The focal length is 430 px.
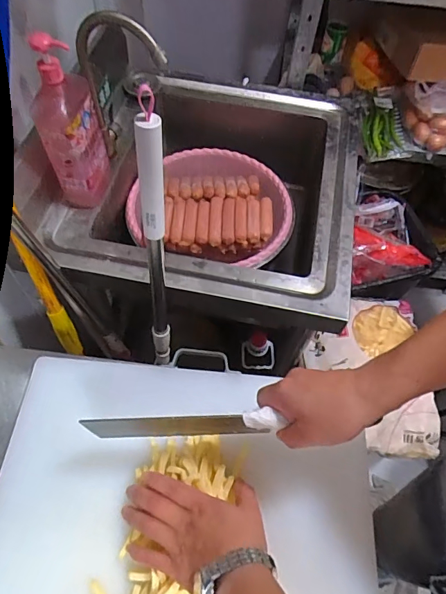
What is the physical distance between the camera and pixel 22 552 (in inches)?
21.38

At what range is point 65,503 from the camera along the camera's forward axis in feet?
1.848

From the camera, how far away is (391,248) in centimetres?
107.6

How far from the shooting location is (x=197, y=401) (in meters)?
0.606

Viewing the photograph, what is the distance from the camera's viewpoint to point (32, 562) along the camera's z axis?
544 millimetres

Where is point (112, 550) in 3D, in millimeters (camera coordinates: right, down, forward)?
(-145, 334, 561)

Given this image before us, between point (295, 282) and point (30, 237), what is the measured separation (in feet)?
1.443

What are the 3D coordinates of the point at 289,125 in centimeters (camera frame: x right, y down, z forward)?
(15.7, -40.8, 101.4)

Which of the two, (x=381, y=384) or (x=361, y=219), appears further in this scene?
(x=361, y=219)

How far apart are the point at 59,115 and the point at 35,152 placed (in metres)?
0.092

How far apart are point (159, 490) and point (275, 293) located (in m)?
0.360

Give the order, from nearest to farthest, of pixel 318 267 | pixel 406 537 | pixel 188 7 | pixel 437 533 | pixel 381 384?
1. pixel 381 384
2. pixel 437 533
3. pixel 406 537
4. pixel 318 267
5. pixel 188 7

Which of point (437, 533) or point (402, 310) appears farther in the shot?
point (402, 310)

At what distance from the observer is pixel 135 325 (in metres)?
1.090

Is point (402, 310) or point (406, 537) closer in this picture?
point (406, 537)

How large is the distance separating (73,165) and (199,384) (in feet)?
1.399

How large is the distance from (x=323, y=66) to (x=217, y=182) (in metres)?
0.542

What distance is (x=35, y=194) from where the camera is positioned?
0.748 meters

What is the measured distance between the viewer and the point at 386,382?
15.45 inches

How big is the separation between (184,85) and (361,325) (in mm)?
700

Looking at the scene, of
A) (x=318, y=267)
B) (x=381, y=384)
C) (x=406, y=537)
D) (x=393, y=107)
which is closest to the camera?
(x=381, y=384)

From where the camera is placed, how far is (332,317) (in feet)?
2.307

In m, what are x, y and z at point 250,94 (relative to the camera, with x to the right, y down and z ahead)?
(0.063, -0.468, 0.986)
